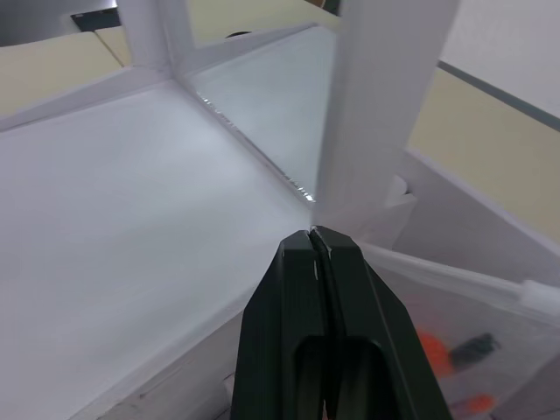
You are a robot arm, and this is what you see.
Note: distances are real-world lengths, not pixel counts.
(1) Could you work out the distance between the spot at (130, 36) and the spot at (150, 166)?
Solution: 7.7 cm
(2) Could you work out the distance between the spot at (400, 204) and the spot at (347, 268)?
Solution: 8.2 cm
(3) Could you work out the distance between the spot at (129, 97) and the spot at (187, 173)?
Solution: 8.0 cm
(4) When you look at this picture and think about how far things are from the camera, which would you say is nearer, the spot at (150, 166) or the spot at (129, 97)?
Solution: The spot at (150, 166)
